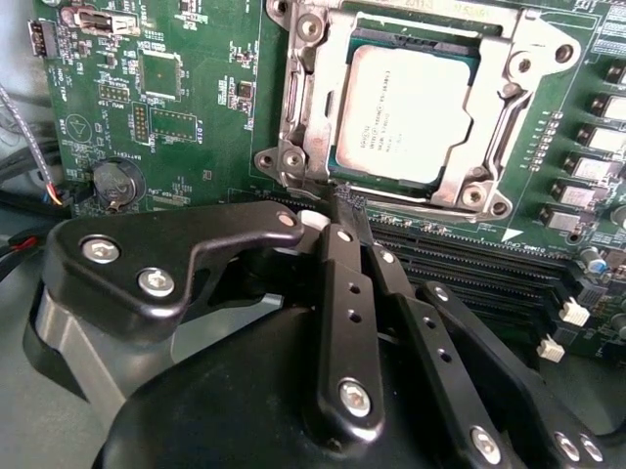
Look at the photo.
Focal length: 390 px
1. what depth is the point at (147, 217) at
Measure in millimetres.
Around 87 mm.
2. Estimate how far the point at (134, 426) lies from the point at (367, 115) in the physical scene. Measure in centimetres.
Around 11.6 cm.
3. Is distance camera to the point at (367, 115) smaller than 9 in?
Yes.
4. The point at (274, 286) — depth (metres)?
Around 0.111 m.
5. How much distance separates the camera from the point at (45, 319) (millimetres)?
Around 74 mm.
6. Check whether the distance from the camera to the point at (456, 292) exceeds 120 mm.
Yes.
